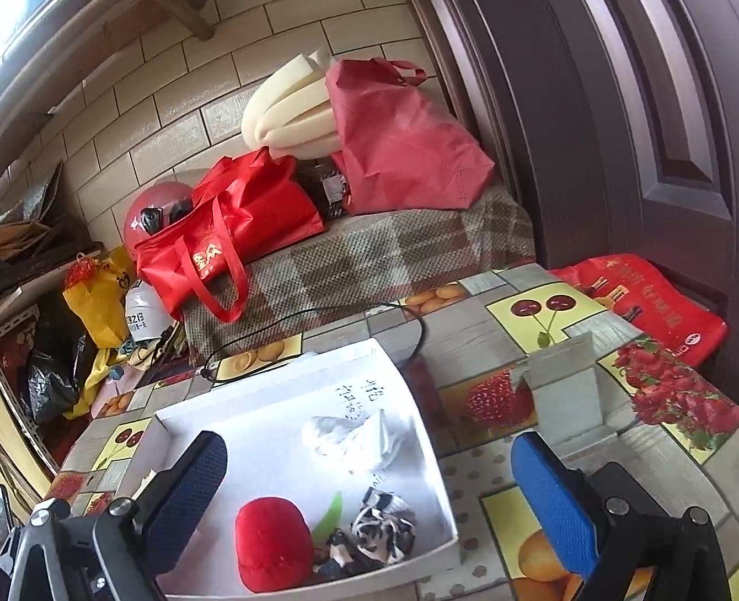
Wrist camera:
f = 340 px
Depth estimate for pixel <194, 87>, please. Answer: 76.3 centimetres
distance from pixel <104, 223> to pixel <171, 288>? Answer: 59.6 centimetres
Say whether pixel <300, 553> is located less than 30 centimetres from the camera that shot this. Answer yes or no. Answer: Yes
